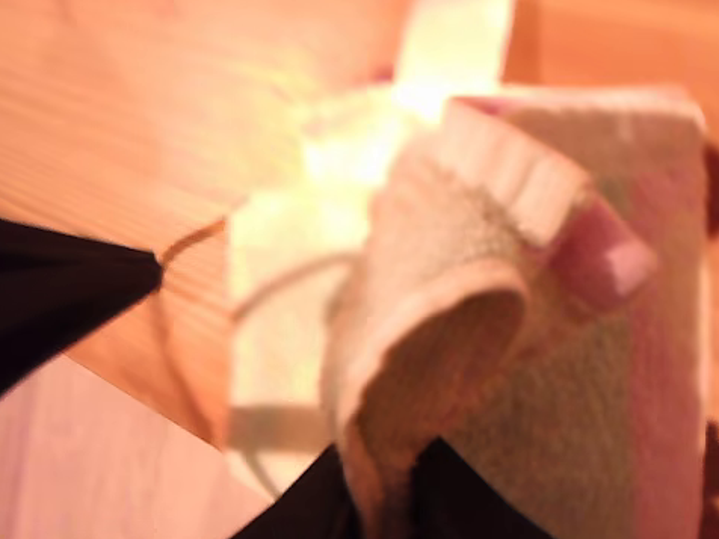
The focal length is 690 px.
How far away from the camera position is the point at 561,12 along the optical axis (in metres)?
0.190

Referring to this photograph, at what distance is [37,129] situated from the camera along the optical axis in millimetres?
305

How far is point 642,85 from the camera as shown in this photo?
179 mm

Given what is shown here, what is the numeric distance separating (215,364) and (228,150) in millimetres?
79

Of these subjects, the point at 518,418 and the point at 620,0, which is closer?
the point at 518,418

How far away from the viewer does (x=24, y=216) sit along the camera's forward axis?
1.021 feet

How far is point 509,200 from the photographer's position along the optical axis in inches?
4.38

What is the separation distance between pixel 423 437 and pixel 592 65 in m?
0.128

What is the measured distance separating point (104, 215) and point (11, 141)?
0.070 metres

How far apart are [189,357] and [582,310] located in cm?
17.6

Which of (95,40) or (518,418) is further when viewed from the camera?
(95,40)

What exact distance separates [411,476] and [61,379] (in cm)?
24.1

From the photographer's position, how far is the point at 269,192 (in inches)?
9.38

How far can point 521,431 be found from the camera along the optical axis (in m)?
0.121

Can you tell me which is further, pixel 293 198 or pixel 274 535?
pixel 293 198

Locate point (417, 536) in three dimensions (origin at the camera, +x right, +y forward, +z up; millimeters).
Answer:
(9, 106, -42)

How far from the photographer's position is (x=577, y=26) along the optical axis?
0.615ft

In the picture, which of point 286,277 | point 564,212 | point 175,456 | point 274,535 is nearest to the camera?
point 274,535

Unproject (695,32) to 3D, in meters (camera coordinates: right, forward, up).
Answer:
(0.084, 0.173, 0.059)

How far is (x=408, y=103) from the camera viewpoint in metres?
0.212

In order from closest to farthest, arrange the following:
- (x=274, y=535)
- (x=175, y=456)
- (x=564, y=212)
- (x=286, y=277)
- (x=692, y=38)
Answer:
(x=274, y=535) → (x=564, y=212) → (x=692, y=38) → (x=286, y=277) → (x=175, y=456)

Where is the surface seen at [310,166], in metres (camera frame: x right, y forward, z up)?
(-0.016, 0.231, 0.034)

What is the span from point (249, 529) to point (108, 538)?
0.234m
